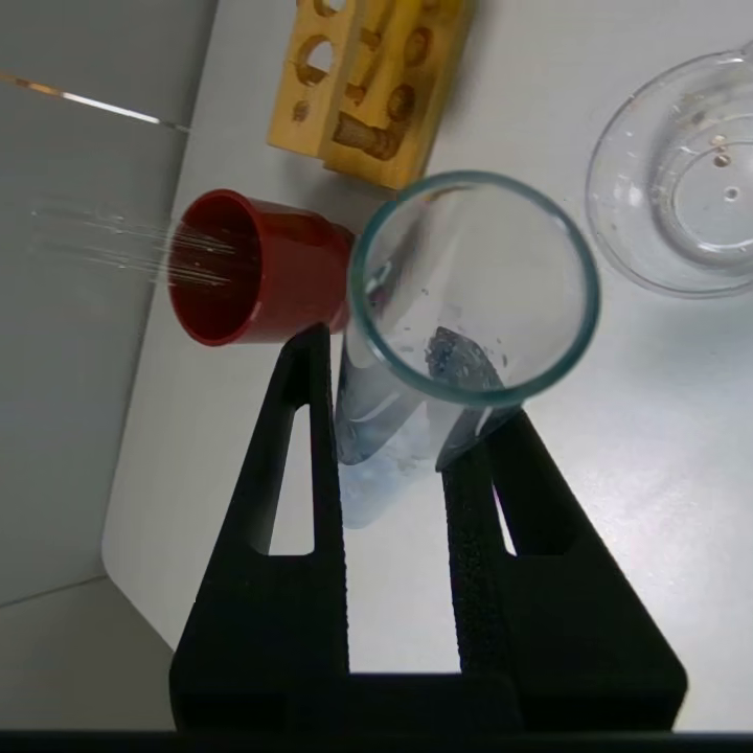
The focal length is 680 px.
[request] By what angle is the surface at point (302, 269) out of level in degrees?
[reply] 84
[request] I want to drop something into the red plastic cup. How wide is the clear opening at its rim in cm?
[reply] 7.4
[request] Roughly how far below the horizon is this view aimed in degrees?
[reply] 53
